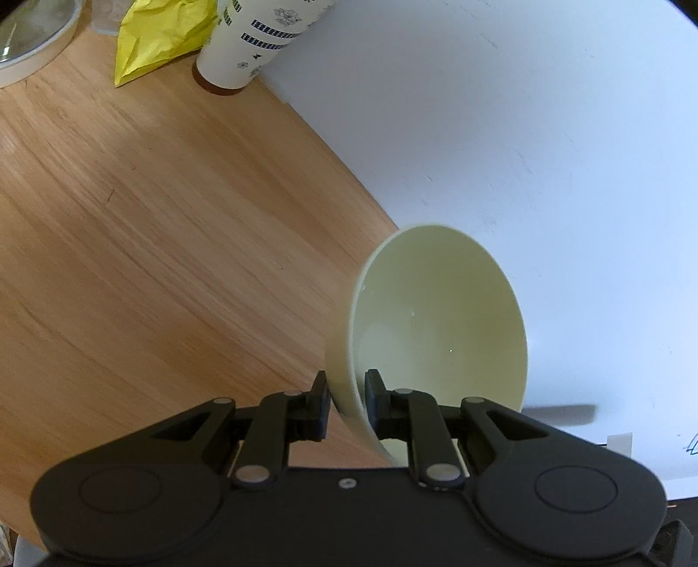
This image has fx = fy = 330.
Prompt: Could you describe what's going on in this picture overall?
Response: A black gripper is holding a pale cream bowl by its rim, above a wooden surface and a large smooth white surface. Near the top left are a crinkled yellow packet, a white patterned cup-like object with a brown end, and part of a round item with a pale rim.

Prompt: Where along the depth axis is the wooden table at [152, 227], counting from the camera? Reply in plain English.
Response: Looks like 246 millimeters.

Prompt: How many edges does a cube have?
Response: A cube has twelve edges.

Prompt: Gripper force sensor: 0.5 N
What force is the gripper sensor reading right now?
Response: The gripper force sensor reads 0.5 N.

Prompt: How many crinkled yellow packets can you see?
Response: Just one

